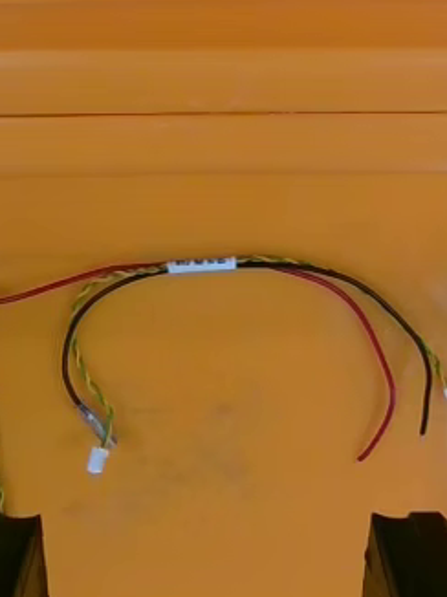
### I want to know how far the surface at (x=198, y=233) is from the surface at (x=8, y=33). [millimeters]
Just about 96 mm.

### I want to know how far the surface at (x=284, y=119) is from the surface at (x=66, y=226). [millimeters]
Just about 106 mm.

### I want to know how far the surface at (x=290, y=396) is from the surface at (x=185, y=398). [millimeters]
Just about 39 mm.

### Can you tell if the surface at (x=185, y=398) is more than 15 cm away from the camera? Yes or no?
yes

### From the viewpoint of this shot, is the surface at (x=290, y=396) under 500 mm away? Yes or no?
yes

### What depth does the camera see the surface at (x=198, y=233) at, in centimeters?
Close to 24.8 cm.

